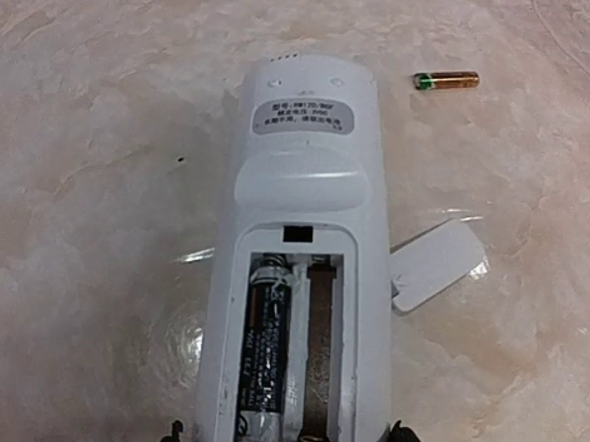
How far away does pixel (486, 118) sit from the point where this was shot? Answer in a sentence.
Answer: Its depth is about 0.253 m.
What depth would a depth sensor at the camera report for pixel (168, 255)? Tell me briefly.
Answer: Depth: 0.204 m.
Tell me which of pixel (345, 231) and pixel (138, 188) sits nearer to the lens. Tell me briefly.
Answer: Pixel (345, 231), I think.
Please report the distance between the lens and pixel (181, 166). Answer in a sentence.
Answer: The camera is 0.225 m from pixel (181, 166).
